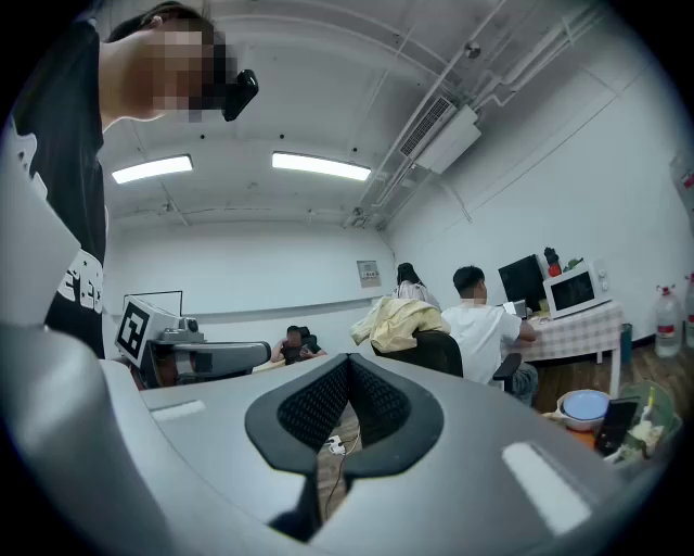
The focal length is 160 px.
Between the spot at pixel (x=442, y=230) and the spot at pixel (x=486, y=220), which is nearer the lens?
The closer one is the spot at pixel (x=486, y=220).
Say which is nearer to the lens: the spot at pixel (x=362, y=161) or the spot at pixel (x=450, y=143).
That would be the spot at pixel (x=450, y=143).
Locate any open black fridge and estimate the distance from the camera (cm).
I can't see the open black fridge here.
